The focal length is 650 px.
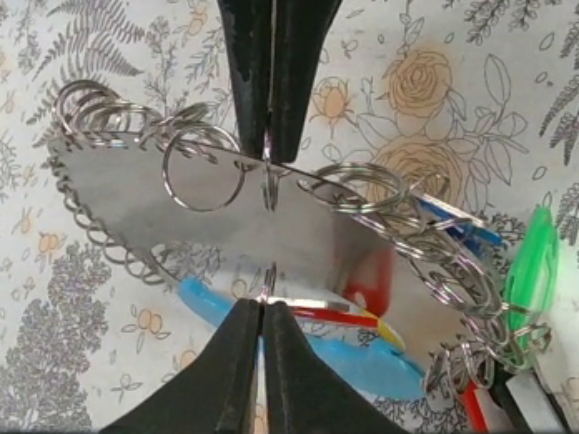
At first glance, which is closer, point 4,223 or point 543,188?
point 543,188

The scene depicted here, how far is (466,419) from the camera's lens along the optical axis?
0.708 feet

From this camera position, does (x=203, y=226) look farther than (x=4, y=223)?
No

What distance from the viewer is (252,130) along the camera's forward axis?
13.6cm

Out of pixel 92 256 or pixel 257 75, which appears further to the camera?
pixel 92 256

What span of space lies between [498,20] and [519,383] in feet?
0.431

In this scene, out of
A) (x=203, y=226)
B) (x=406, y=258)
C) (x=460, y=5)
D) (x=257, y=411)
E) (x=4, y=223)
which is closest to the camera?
(x=257, y=411)

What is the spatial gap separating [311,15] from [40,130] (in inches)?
12.47

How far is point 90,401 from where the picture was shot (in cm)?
31.9

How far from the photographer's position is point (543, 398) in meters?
0.191

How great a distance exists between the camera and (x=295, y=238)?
0.164 m

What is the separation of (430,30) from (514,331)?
0.127 metres

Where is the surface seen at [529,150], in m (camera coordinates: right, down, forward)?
(0.082, -0.023, 0.224)

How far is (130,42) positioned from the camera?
0.357m

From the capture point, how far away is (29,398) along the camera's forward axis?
1.136 ft

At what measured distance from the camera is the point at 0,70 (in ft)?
1.404

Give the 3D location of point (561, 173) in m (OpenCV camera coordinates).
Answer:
(0.090, -0.014, 0.216)

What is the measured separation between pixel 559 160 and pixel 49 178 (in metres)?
0.279

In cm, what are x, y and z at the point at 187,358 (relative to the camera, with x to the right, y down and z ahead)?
(-4.6, 6.4, 29.0)

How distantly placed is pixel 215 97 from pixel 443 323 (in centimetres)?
18.9

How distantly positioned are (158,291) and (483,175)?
0.160 meters

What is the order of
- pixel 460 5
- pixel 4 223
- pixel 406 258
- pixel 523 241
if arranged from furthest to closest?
pixel 4 223 → pixel 460 5 → pixel 523 241 → pixel 406 258

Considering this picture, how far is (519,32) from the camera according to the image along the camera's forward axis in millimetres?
234
